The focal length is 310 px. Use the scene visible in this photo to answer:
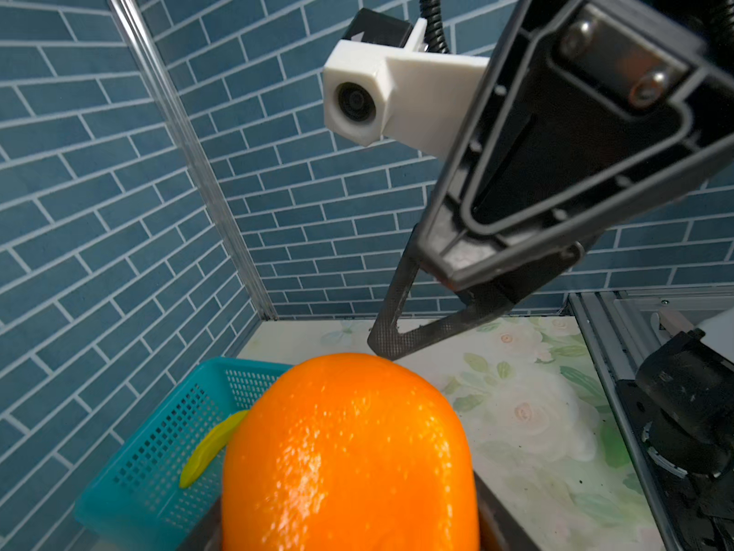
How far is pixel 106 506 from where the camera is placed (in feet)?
1.232

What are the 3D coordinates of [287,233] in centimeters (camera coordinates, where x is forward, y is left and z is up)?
(73.5, 19.2, 8.7)

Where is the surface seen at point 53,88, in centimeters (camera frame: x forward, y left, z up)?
(46.5, 47.1, 26.1)

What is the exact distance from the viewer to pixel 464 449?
0.252 ft

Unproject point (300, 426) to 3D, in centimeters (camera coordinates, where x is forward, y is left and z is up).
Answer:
(7.2, 1.6, -3.5)

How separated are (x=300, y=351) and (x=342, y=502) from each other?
25.42 inches

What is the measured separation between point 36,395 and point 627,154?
2.116 feet

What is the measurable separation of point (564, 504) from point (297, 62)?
71.0 cm

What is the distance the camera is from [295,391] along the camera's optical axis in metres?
0.079

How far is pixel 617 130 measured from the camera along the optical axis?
85mm

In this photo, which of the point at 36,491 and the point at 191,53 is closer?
the point at 36,491

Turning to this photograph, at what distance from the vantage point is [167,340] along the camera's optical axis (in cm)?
59.2

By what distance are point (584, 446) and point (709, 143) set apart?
1.468ft

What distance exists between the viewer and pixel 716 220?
520 millimetres

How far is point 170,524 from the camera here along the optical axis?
0.415 metres

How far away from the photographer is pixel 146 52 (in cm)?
58.8

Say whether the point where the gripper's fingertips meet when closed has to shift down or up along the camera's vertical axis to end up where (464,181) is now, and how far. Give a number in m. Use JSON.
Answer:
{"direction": "up", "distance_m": 0.080}

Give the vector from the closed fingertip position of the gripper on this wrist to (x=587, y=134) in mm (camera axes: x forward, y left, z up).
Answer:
(0, -64, 94)

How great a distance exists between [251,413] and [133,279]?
608 mm

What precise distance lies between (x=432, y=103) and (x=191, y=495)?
0.581 m

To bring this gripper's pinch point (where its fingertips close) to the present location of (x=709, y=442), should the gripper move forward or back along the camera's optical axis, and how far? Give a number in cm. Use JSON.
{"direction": "forward", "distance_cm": 20.9}

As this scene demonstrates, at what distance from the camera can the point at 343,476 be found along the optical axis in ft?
0.217

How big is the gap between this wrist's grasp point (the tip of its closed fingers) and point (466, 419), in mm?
427

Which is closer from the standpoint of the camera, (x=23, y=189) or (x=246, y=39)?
(x=23, y=189)

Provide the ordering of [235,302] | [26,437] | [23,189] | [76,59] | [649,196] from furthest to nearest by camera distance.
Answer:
[235,302] → [76,59] → [23,189] → [26,437] → [649,196]

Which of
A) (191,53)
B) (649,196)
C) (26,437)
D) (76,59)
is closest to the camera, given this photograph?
(649,196)

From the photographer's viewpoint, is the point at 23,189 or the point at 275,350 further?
the point at 275,350
